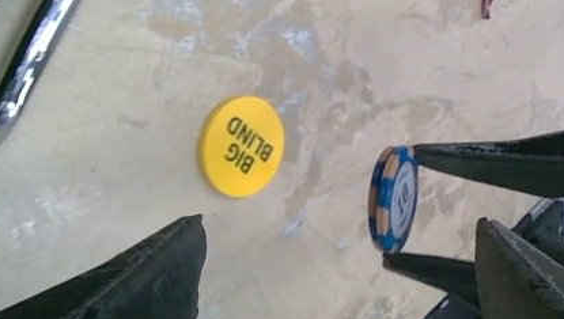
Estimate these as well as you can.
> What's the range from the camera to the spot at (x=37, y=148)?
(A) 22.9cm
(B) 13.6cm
A
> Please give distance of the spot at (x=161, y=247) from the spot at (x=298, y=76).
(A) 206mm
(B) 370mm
A
